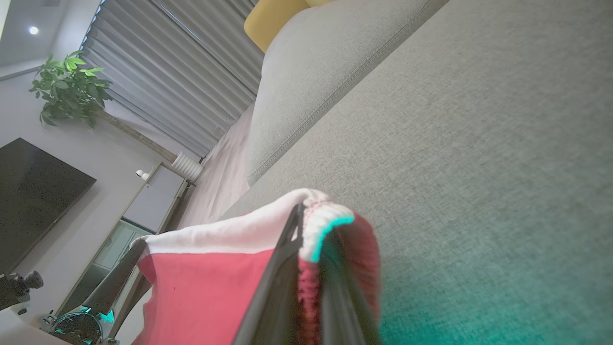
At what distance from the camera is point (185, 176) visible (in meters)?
2.969

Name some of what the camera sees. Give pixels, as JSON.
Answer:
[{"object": "bunched fabric", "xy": [330, 220]}]

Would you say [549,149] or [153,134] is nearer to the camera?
[549,149]

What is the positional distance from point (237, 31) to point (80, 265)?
10.086 ft

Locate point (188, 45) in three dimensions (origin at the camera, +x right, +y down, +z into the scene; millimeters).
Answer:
(-1550, -1916, 3036)

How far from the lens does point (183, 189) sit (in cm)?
281.9

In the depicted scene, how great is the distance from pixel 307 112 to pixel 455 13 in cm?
28.8

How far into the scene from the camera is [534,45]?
12.6 cm

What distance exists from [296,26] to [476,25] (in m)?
1.440

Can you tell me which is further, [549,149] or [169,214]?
[169,214]

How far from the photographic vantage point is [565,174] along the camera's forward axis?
0.086 m

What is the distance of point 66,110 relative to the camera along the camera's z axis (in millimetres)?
2462

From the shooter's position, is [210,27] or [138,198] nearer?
[138,198]

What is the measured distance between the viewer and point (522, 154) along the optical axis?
10.0cm

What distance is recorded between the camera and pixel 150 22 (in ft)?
9.328

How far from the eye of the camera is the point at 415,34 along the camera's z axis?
257 mm

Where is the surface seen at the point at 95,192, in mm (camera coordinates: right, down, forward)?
(-2141, 9, 2320)

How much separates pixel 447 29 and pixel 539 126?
0.160 m
